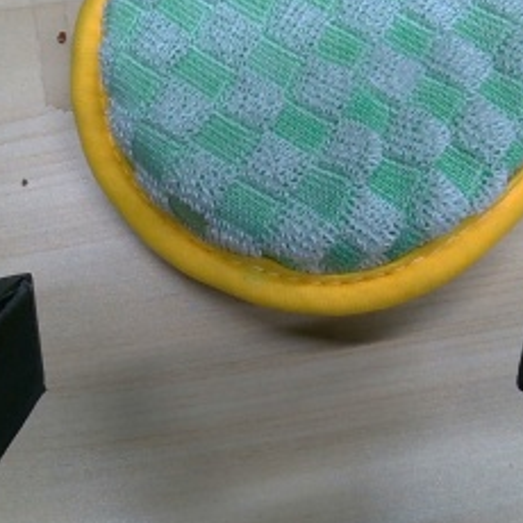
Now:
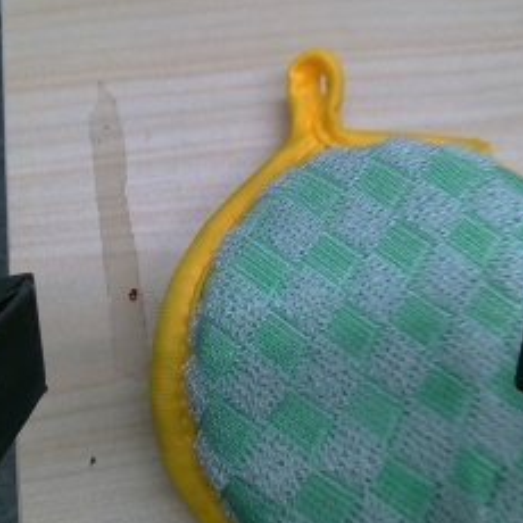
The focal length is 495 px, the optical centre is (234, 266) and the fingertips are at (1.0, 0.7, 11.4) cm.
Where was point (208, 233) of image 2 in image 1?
out of view
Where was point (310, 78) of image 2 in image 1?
out of view
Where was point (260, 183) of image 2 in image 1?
out of view
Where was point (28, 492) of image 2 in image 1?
out of view
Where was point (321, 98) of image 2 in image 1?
out of view
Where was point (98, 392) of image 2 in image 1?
[28, 124]
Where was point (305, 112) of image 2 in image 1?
out of view
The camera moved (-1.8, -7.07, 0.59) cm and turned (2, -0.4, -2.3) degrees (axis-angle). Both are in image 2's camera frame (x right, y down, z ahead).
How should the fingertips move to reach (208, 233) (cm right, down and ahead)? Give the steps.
Same point in image 1: out of view, so can't triangulate
Depth by eye ≈ 12.4 cm
Right of the camera = (x - centre x) * depth / focal length = (208 - 234) * 12.4 / 495 = -0.7 cm
Down from the camera = (y - centre y) * depth / focal length = (233 - 266) * 12.4 / 495 = -0.8 cm
From the fingertips = (right, down, depth) - fingertips = (-0.7, -0.8, 12.4) - (1.0, 0.7, 11.4) = (-1.7, -1.5, 1.0) cm
Would the fingertips close on that exact spot? maybe
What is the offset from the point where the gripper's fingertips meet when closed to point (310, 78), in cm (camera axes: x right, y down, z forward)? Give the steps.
Same point in image 1: out of view, so can't triangulate
Depth by eye ≈ 14.8 cm
Right of the camera = (x - centre x) * depth / focal length = (310 - 234) * 14.8 / 495 = 2.3 cm
Down from the camera = (y - centre y) * depth / focal length = (78 - 266) * 14.8 / 495 = -5.6 cm
From the fingertips = (right, down, depth) - fingertips = (2.3, -5.6, 14.8) - (1.0, 0.7, 11.4) = (1.3, -6.3, 3.4) cm
Would the fingertips close on that exact spot? no
